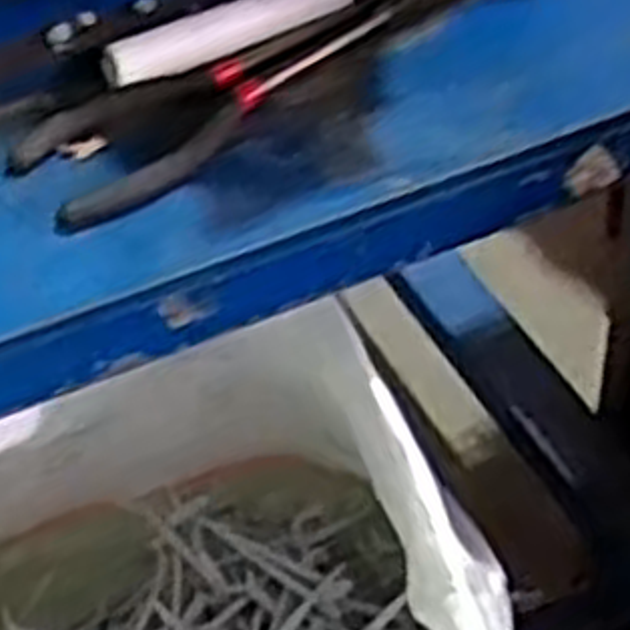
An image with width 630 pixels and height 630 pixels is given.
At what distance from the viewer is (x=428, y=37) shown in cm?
62.8

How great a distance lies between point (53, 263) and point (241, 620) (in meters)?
0.48

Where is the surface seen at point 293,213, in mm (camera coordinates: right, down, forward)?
(-8, -40, 566)

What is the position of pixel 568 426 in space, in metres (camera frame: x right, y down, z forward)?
(0.186, 0.081, 1.084)

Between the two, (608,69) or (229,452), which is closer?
(608,69)

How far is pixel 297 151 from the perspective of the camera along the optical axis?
0.59 meters

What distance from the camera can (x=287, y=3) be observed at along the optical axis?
62.0cm

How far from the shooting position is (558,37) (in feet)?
2.05

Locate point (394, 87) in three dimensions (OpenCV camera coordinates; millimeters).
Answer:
(34, -96, 607)

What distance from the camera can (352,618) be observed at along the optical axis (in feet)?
3.19

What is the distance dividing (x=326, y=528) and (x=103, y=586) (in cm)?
22.6

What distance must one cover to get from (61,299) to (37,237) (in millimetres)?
39

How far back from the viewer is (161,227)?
1.812 feet

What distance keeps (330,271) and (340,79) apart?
0.09 metres

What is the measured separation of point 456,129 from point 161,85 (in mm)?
125

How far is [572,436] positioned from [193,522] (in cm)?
28.6

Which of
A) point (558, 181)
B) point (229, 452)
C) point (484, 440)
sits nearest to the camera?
point (558, 181)

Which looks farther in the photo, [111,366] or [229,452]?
[229,452]

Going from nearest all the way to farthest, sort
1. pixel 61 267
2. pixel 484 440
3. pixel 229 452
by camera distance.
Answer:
pixel 61 267
pixel 229 452
pixel 484 440

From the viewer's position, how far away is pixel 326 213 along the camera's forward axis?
573 mm

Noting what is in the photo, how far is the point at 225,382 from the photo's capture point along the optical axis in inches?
42.42

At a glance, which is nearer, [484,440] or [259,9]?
[259,9]

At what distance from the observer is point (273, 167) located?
22.92 inches
